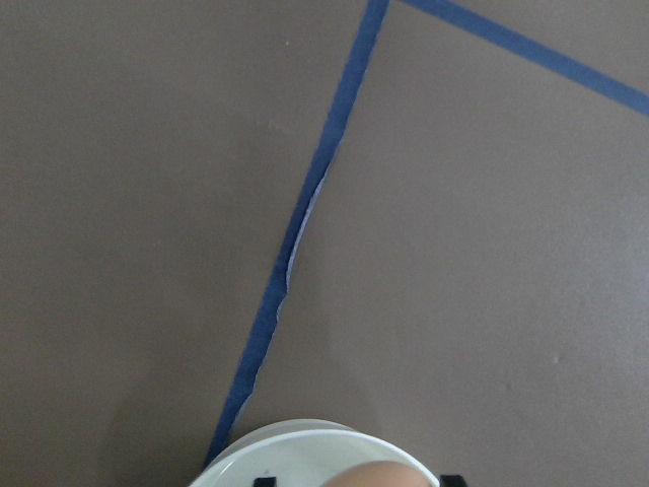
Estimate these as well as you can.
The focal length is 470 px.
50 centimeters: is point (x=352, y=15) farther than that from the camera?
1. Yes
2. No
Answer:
2
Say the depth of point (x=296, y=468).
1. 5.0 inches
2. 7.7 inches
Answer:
2
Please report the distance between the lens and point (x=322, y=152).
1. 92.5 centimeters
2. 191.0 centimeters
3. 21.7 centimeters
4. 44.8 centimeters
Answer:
3
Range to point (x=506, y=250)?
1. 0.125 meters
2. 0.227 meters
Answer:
2
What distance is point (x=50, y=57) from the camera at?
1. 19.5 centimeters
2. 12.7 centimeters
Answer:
1
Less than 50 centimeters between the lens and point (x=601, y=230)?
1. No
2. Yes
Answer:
2
